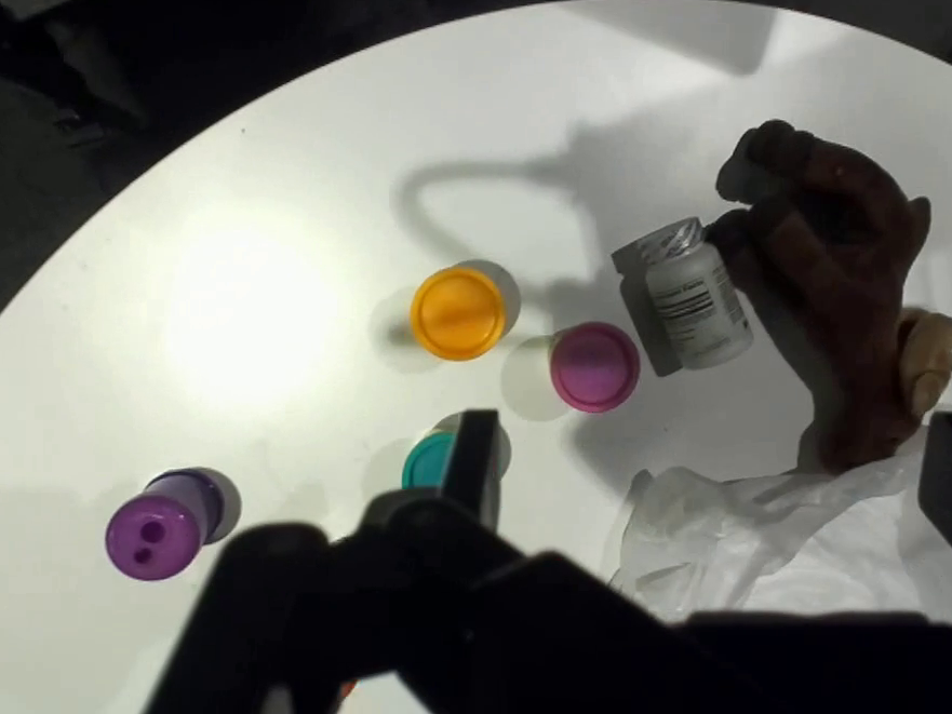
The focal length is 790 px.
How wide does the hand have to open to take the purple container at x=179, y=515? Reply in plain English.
The purple container at x=179, y=515 measures 4.2 centimetres across.
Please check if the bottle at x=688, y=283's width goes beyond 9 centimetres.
no
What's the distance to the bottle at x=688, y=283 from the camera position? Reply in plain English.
The bottle at x=688, y=283 sits 45.9 centimetres from the camera.
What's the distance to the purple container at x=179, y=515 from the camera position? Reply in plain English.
The range from the camera to the purple container at x=179, y=515 is 39.9 centimetres.
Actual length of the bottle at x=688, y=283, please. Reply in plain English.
The longest side of the bottle at x=688, y=283 is approximately 8.7 centimetres.
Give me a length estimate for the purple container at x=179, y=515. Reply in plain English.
The overall length of the purple container at x=179, y=515 works out to 7.7 centimetres.
